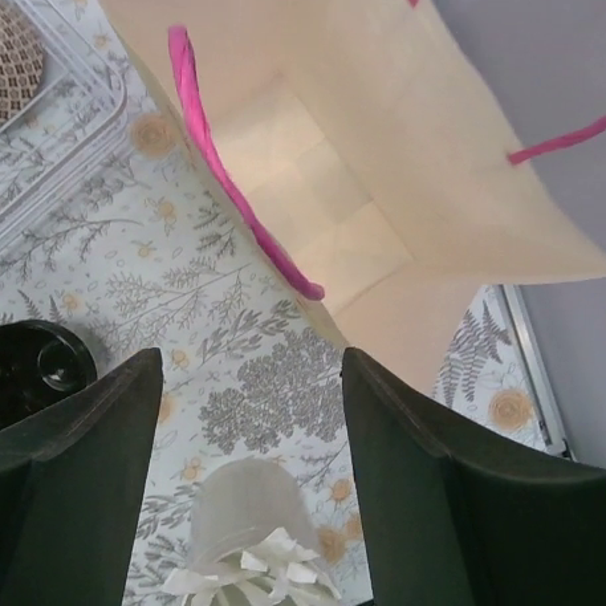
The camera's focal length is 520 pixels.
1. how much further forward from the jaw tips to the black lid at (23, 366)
approx. 0.134 m
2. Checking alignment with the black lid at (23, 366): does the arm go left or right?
left
